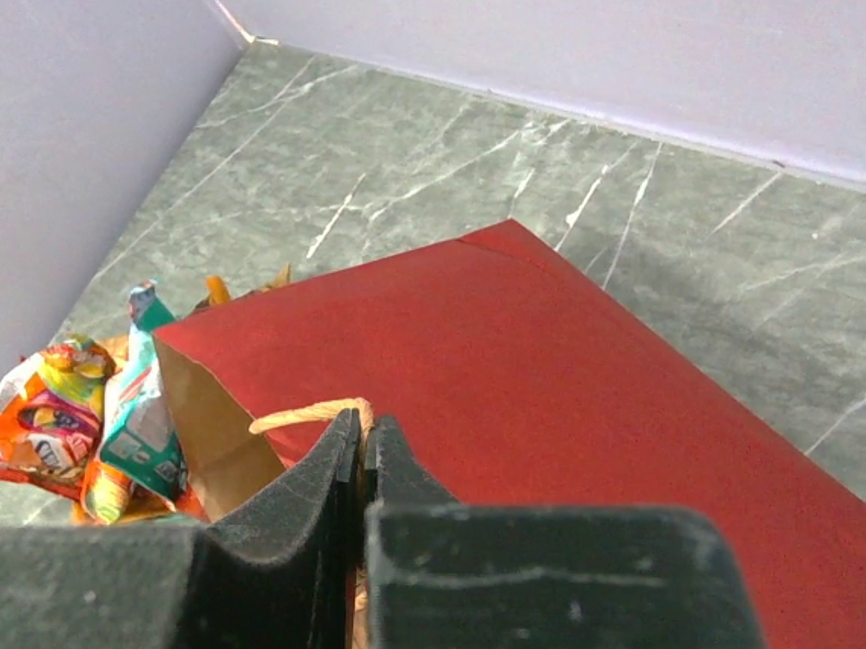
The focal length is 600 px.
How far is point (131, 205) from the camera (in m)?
0.77
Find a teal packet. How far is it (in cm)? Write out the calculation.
Position in the image: (140, 445)
Endpoints: (130, 291), (144, 485)
Apparent size = √((144 - 130)² + (485 - 291)²) = 195 px
True size ≈ 15.1 cm
Depth = focal length · true size / apparent size = 600 · 15.1 / 195 = 46.5 cm
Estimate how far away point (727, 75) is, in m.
0.42
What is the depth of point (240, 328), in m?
0.28
